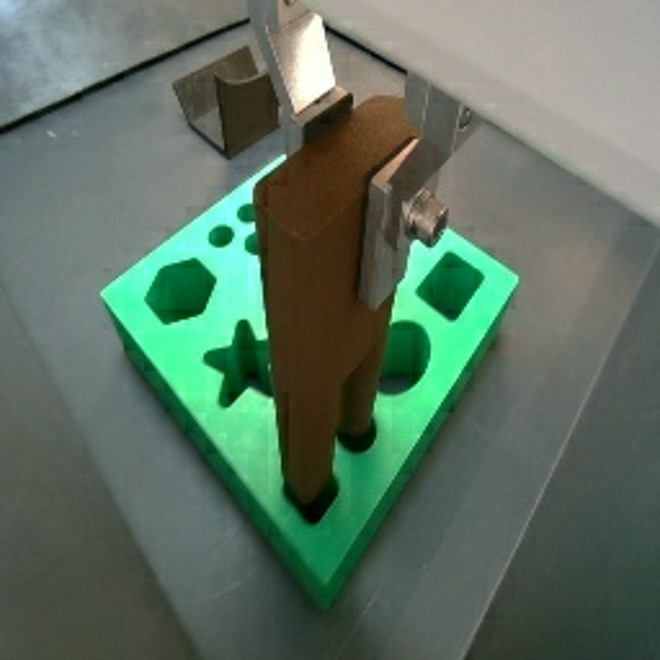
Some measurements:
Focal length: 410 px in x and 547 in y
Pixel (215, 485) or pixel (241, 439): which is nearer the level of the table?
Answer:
pixel (215, 485)
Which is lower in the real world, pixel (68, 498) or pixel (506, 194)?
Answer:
pixel (506, 194)
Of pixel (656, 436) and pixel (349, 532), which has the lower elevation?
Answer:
pixel (349, 532)
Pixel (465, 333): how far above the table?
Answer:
~49 mm
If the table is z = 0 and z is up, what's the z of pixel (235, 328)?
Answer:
~48 mm
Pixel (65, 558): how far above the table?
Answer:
~41 mm
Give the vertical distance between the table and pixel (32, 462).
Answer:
~36 mm
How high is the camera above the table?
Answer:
~269 mm
